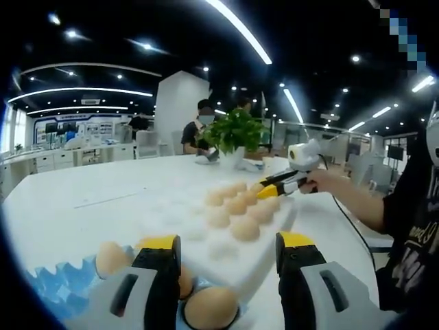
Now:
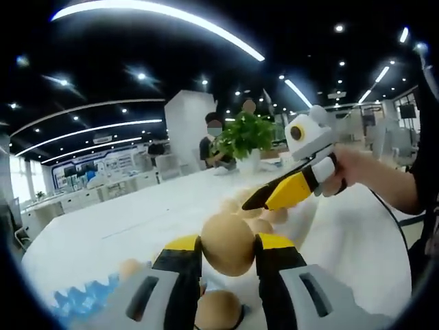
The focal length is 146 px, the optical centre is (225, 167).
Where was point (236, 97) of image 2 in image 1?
[232, 92]
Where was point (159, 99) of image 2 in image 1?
[156, 74]
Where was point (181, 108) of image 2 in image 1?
[175, 88]
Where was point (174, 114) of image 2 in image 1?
[167, 92]
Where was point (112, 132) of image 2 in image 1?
[102, 96]
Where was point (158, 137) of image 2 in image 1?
[144, 111]
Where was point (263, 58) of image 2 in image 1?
[270, 62]
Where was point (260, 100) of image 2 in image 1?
[254, 100]
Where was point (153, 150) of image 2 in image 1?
[136, 124]
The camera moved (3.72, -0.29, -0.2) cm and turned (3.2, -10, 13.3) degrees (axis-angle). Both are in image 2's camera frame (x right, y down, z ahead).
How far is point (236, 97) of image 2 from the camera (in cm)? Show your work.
In image 1: (232, 92)
Lens distortion: too large to triangulate
Estimated depth: about 434.1 cm
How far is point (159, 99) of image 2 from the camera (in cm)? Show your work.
In image 1: (156, 74)
Lens distortion: too large to triangulate
Estimated depth: about 356.4 cm
